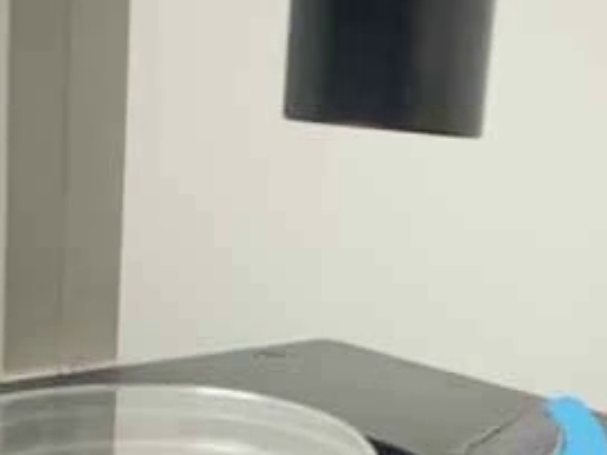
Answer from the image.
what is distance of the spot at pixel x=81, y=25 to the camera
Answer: 12.7 inches
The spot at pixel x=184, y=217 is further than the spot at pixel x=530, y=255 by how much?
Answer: 8.2 inches
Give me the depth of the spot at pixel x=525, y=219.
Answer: 21.5 inches
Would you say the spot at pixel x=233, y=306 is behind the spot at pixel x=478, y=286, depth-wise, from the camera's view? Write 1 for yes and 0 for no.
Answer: 1
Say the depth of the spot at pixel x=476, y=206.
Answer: 22.5 inches
